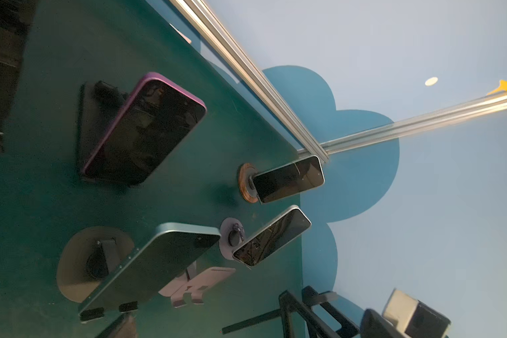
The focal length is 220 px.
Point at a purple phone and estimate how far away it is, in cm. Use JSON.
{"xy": [161, 111], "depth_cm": 21.3}
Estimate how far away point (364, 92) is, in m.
0.562
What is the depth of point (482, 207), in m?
0.556
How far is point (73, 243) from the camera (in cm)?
24.8
